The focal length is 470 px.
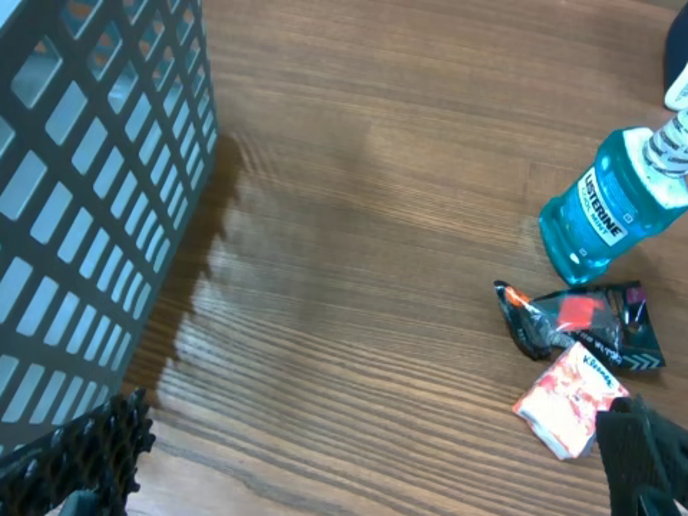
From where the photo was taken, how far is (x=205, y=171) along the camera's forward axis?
41.0cm

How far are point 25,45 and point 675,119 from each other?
1.046 ft

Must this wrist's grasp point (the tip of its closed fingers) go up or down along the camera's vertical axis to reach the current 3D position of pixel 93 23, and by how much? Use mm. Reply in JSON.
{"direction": "up", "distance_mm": 133}

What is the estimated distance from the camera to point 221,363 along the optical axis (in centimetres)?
37.1

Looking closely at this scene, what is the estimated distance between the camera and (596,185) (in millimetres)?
326

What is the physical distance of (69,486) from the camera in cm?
7.8

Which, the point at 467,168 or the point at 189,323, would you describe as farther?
the point at 467,168

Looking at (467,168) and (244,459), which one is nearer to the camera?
(244,459)

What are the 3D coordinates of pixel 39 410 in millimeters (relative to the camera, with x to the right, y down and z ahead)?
(-152, 76, 240)

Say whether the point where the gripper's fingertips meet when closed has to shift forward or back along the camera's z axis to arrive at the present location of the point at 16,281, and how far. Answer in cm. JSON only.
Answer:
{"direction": "forward", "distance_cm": 10.2}

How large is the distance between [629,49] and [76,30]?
0.57 meters

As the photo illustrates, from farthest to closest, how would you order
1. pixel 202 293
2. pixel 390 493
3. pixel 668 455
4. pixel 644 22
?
pixel 644 22 → pixel 202 293 → pixel 390 493 → pixel 668 455

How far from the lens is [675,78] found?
0.47m

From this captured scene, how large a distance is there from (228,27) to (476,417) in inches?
18.34

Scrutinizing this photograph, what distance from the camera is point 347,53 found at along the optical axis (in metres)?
0.50

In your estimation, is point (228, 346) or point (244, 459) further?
point (228, 346)

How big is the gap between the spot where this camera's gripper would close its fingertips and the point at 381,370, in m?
0.28

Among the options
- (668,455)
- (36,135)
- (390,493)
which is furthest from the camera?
(390,493)

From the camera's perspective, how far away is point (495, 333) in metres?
0.38

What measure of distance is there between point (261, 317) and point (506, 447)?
21.9cm

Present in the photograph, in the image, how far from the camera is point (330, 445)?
34.9cm

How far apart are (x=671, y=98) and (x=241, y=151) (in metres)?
0.46

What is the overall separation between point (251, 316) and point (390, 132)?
22.5cm

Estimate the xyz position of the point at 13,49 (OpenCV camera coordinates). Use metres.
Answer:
(-0.113, -0.071, 0.165)

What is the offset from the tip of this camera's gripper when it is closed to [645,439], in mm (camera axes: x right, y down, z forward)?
(47, -3, -19)

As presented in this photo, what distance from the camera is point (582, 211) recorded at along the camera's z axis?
0.35 metres

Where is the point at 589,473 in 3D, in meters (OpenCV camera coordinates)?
(0.188, 0.165, 0.342)
